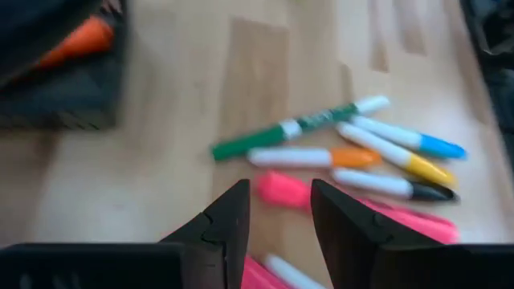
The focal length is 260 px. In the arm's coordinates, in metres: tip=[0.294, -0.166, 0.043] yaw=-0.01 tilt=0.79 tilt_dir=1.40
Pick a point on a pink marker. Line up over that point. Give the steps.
Pink marker: pixel (283, 191)
Where the gripper would land: (262, 214)
Error right in the image ≈ 0.010 m
Error up in the image ≈ 0.010 m
Image right, in the arm's axes = (cos(yaw), sin(yaw)) = (cos(-0.01), sin(-0.01)) = (1.000, -0.010)
Image up, in the arm's axes = (-sin(yaw), cos(yaw)) = (0.010, 1.000)
Move = error right × image right + error up × image up = 0.010 × (1.000, -0.010) + 0.010 × (0.010, 1.000) = (0.010, 0.010) m
Goal = tip + move = (0.294, -0.166) + (0.010, 0.010) = (0.304, -0.156) m
Distance to move = √(0.010² + 0.010²) = 0.014 m
Lined up before the move (within 0.02 m)? 0.014 < 0.02, so yes
